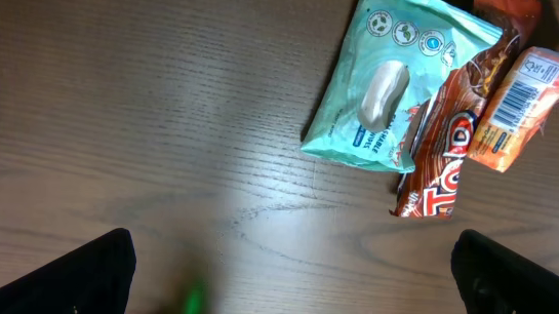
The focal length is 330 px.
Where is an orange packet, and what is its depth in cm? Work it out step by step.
Location: (520, 108)
Edge pixels: (483, 163), (557, 52)
Size in pixels = √((557 - 483)² + (163 - 52)²) = 133 px
Actual size ≈ 7.9 cm
Depth = focal length × actual size / size in pixels = 330 × 7.9 / 133 = 19.6 cm
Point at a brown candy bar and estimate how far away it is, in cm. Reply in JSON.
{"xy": [444, 154], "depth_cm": 22.1}
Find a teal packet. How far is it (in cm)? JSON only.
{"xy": [393, 74], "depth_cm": 18.8}
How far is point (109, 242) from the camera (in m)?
0.084
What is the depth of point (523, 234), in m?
0.304
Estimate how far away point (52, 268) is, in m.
0.068
